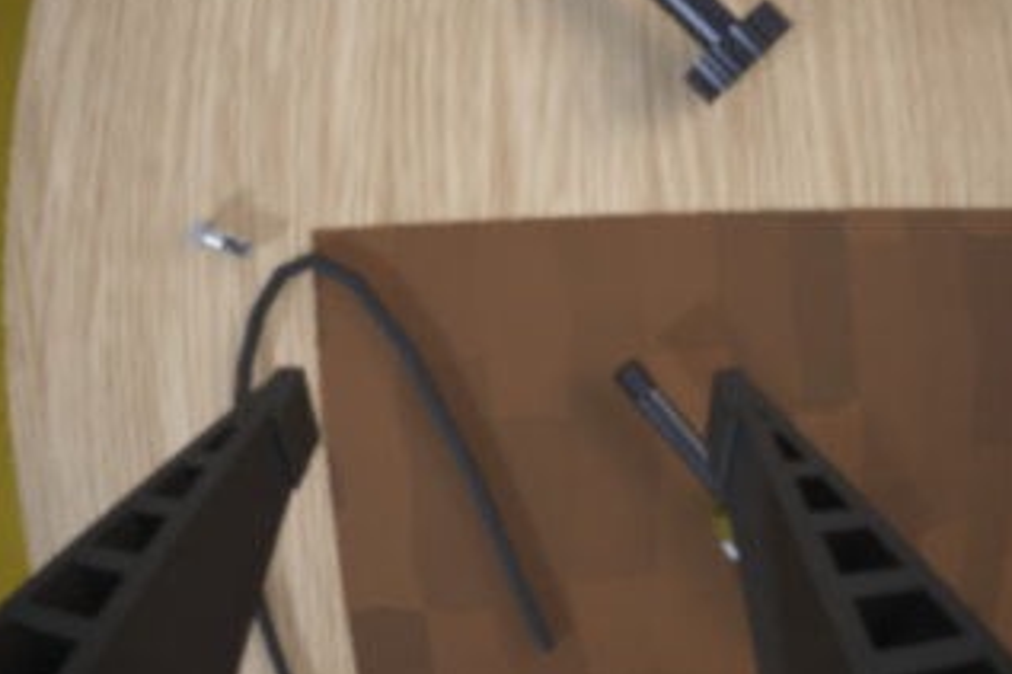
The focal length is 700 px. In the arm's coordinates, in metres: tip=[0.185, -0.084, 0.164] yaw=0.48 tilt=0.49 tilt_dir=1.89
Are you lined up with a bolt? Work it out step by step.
Bolt: pixel (218, 237)
Where the gripper would land: (505, 361)
Gap right in the image ≈ -0.093 m
Gap up in the image ≈ 0.038 m
Image right, in the arm's axes = (cos(yaw), sin(yaw)) = (cos(0.48), sin(0.48)) = (0.887, 0.462)
Image up, in the arm's axes = (-sin(yaw), cos(yaw)) = (-0.462, 0.887)
Move = gap right × image right + gap up × image up = -0.093 × (0.887, 0.462) + 0.038 × (-0.462, 0.887) = (-0.100, -0.009) m
Goal = tip + move = (0.185, -0.084) + (-0.100, -0.009) = (0.085, -0.093) m
Distance to move = √((-0.100)² + (-0.009)²) = 0.100 m
Lined up (within 0.02 m)? 0.100 ≥ 0.02, so no
